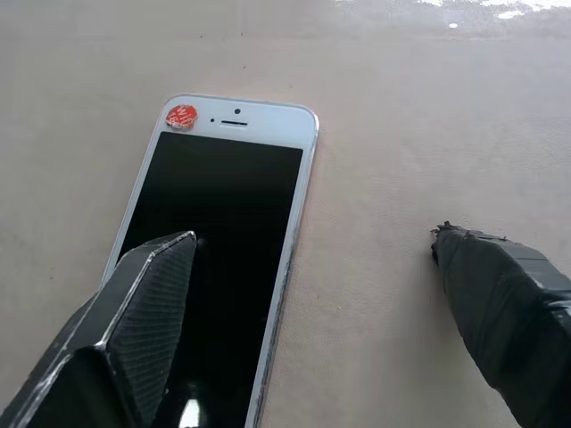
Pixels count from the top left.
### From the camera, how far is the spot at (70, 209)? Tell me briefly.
Somewhere near 12.8 centimeters.

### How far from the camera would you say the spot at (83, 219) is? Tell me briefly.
Looks like 12.5 centimeters.

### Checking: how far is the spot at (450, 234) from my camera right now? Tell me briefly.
Around 8.8 centimeters.

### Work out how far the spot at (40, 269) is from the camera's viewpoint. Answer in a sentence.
The spot at (40, 269) sits about 12.1 centimeters away.

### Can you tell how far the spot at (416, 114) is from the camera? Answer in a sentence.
The camera is 12.0 centimeters from the spot at (416, 114).

